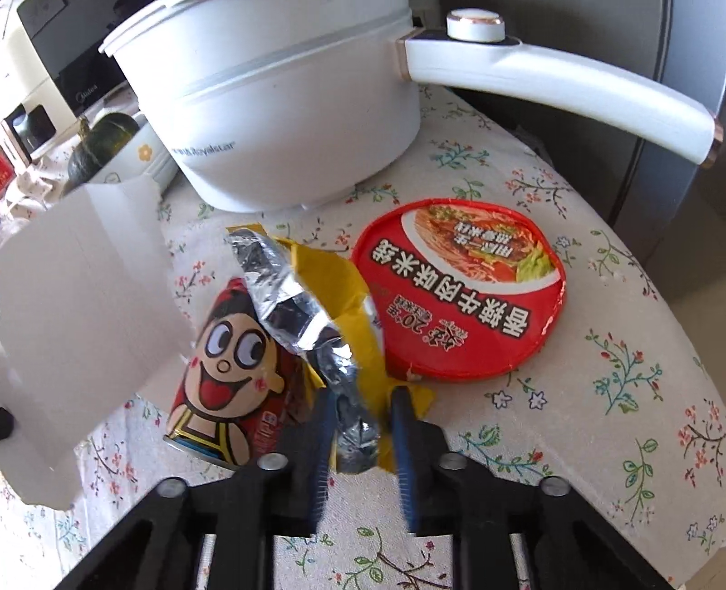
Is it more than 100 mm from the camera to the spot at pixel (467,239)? yes
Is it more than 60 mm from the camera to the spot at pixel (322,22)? yes
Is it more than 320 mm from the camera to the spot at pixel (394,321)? no
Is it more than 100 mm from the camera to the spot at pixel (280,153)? yes
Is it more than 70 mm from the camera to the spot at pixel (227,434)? yes
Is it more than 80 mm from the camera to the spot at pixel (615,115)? yes
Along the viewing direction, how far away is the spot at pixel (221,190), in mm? 213
